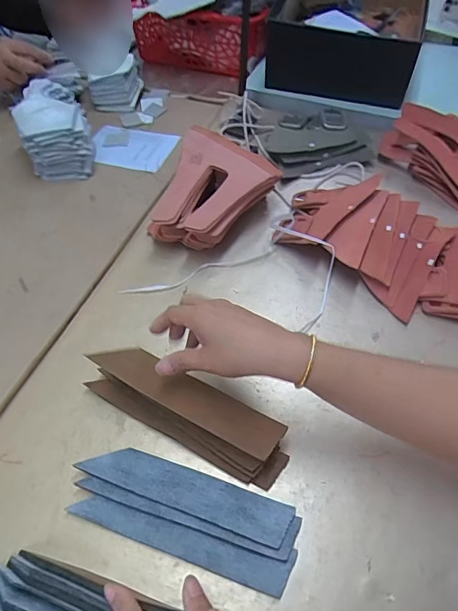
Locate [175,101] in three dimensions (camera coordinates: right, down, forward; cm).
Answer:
(-10.1, -38.8, 80.7)

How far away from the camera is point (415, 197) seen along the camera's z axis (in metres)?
0.616

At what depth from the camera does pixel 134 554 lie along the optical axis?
37.0 centimetres

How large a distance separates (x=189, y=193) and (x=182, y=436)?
307 millimetres

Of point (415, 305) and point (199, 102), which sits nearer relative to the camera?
point (415, 305)

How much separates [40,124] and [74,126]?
5.3 centimetres

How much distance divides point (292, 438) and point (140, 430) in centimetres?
15.5

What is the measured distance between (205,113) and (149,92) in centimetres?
11.6

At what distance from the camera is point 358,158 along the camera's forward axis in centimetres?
66.5

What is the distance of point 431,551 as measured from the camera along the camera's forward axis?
36.4cm

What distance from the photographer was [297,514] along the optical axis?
38.5 centimetres

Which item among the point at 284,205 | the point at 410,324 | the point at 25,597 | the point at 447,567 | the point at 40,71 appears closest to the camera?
the point at 25,597

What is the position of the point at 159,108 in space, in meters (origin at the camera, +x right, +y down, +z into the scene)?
(-0.131, -0.368, 0.792)

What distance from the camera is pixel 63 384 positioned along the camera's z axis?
468mm

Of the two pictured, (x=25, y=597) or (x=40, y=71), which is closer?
(x=25, y=597)

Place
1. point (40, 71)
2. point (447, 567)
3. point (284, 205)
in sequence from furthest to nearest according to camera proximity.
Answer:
point (40, 71) → point (284, 205) → point (447, 567)

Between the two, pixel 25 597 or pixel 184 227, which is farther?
pixel 184 227

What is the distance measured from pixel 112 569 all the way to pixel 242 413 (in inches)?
6.77

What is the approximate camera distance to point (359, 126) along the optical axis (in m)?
0.693

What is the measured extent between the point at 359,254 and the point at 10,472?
45.2 cm

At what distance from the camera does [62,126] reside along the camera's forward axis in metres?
0.610

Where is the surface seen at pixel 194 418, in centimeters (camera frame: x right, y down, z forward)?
(-3.2, 10.7, 40.0)

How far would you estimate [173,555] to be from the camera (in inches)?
14.44
